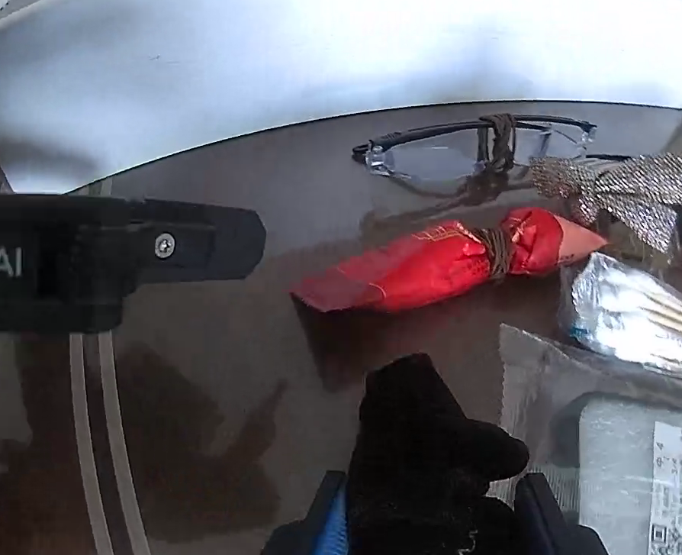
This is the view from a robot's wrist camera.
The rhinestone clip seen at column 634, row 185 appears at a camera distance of 15 centimeters.
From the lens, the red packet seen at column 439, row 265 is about 15 centimeters away.
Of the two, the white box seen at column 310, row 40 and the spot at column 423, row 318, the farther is the white box seen at column 310, row 40.
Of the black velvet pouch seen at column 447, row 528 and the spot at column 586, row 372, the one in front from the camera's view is the black velvet pouch seen at column 447, row 528.
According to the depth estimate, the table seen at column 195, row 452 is 13 centimeters from the camera.
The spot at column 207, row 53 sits 19 centimeters from the camera.
